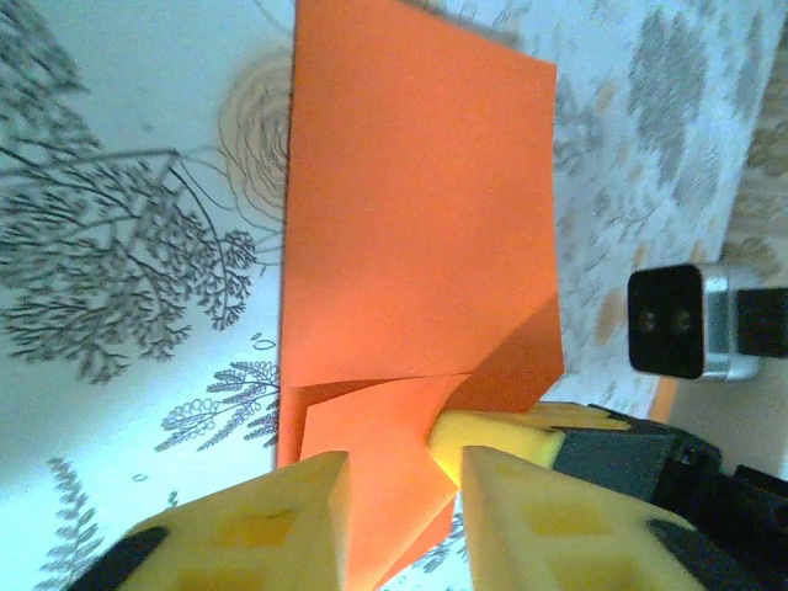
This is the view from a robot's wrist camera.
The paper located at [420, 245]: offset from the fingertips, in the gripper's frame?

Right by 5 mm, up by 22 mm and forward by 68 mm

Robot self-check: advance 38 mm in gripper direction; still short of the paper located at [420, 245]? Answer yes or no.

Yes

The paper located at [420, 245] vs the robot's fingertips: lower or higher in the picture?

Higher

